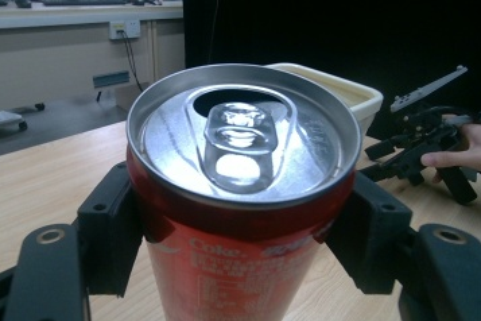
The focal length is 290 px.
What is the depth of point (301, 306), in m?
0.269
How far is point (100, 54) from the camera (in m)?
1.527
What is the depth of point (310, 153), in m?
0.073
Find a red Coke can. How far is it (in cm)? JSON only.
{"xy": [244, 135], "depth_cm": 7.6}
